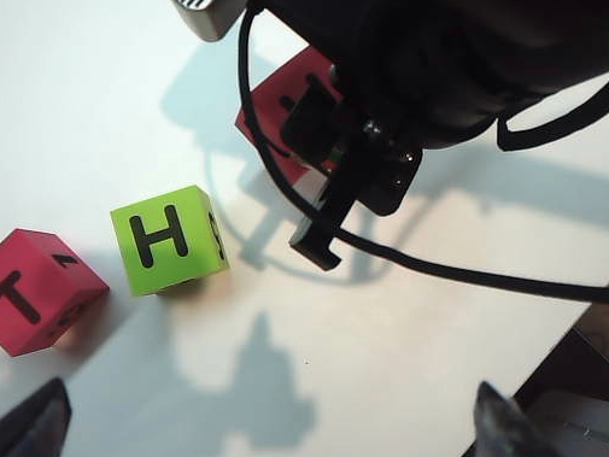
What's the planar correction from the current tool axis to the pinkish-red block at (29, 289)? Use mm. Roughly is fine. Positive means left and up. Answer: (154, -120)
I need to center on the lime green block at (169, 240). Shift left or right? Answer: left
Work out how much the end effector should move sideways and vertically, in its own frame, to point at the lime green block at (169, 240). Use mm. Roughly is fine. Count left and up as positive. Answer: (80, -101)
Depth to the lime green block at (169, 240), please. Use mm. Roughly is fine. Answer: 312
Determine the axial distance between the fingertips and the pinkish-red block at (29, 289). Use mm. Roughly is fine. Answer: 171
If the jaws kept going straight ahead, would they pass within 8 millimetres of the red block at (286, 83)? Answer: no
